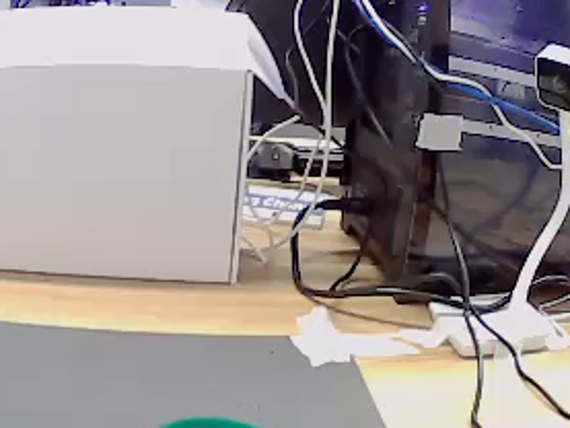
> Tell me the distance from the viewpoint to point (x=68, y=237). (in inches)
about 19.3 inches
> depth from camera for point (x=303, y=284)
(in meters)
about 0.534 meters
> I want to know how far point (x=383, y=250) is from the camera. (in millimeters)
about 556 millimeters
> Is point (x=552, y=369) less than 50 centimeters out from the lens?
yes
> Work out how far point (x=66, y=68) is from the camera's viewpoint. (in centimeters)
about 43.8 centimeters
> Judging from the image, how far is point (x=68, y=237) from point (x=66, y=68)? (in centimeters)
about 15.1 centimeters
